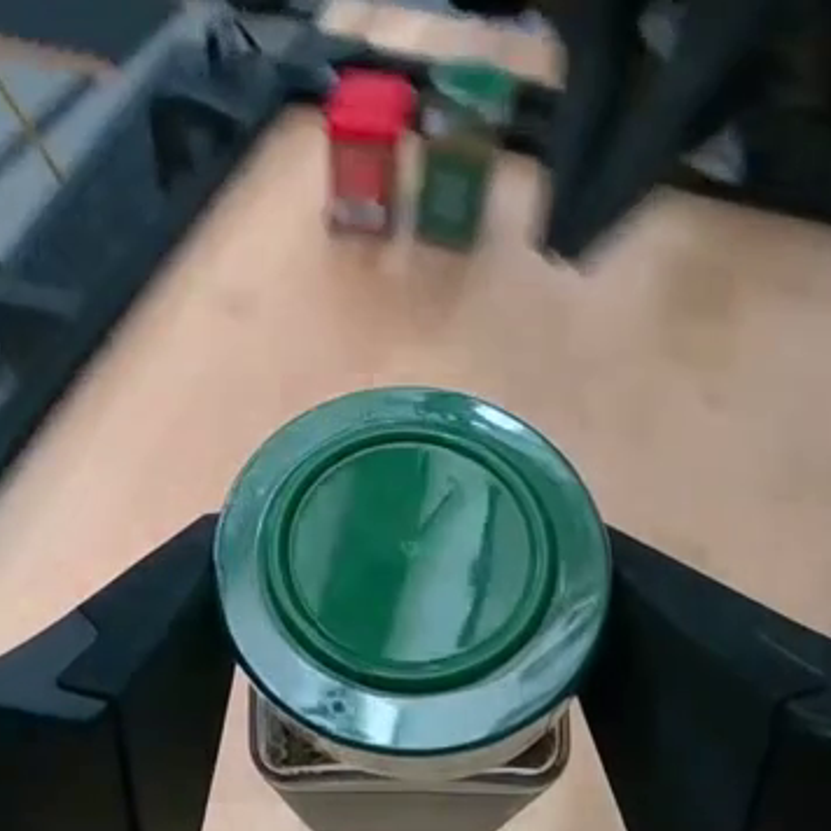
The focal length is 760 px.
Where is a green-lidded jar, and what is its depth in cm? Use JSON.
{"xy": [414, 545], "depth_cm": 8.4}
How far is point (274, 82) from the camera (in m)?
0.576
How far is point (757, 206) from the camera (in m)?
0.518
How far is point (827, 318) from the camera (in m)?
0.460
